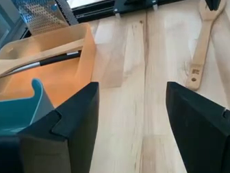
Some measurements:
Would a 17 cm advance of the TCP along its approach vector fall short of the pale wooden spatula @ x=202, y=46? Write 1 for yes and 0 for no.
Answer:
1
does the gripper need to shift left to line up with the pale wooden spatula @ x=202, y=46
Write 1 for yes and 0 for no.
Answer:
0
